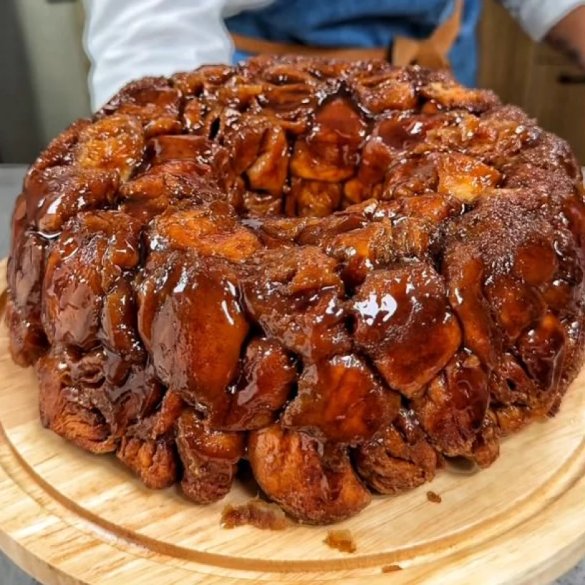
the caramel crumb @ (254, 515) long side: 2.6 cm
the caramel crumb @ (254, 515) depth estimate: 48.7 cm
